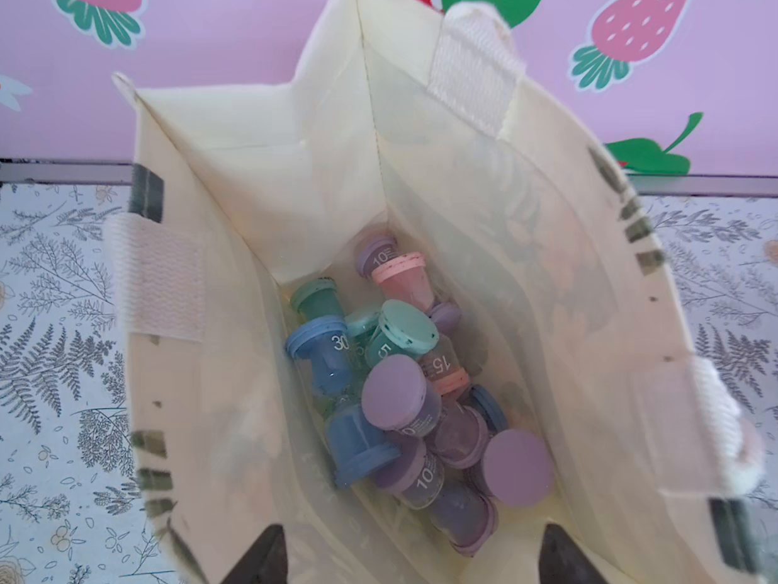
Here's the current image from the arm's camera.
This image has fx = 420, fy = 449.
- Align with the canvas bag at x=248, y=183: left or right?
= left
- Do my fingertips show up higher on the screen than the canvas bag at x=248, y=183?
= no
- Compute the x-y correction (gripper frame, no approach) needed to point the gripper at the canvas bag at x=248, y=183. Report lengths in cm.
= left: 8.3 and up: 4.2
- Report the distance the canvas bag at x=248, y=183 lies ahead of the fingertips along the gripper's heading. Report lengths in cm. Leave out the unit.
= 14.5
